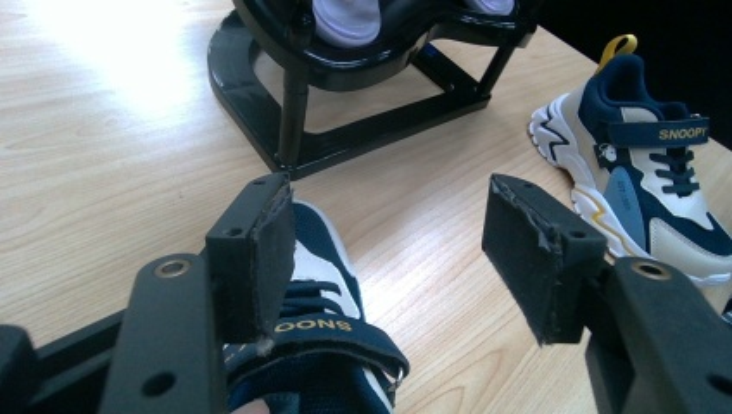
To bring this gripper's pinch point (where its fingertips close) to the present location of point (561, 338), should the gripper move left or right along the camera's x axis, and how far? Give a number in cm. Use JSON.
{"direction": "right", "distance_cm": 3.8}

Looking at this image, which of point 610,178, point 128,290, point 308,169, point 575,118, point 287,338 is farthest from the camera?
point 575,118

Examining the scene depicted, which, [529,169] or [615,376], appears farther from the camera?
[529,169]

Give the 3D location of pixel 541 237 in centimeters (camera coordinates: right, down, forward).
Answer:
(3.8, 0.7, 8.1)

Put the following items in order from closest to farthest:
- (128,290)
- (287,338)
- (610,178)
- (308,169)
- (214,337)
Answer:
1. (214,337)
2. (287,338)
3. (128,290)
4. (308,169)
5. (610,178)

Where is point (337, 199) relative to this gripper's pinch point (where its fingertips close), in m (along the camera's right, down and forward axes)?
(-0.026, -0.001, 0.182)

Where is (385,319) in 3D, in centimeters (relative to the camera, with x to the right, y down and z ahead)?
(1.3, 7.2, 23.9)

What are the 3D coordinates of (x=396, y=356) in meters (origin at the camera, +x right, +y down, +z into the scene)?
(0.011, 0.052, 0.131)

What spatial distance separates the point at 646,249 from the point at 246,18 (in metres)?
0.340

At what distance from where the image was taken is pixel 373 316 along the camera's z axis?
239 millimetres

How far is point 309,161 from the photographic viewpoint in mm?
292

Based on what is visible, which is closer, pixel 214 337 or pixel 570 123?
pixel 214 337

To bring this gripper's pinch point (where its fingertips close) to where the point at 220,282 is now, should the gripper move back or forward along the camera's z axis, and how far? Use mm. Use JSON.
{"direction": "back", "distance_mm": 32}

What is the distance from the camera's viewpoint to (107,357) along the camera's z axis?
0.066 meters

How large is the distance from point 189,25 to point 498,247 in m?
0.408

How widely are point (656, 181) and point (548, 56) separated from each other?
318 millimetres

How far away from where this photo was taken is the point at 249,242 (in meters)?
0.074

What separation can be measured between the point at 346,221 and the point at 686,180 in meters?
0.285

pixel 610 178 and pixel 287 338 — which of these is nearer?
pixel 287 338

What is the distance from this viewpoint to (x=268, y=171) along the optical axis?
0.956ft

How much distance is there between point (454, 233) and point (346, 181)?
96 millimetres

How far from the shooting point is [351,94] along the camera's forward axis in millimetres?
377

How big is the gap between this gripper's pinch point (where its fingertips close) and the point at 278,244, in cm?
3.3

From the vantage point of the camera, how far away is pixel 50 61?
0.309m

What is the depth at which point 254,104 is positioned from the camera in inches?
12.47

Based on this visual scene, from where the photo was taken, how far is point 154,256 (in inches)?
9.02

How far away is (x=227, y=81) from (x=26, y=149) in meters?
0.149
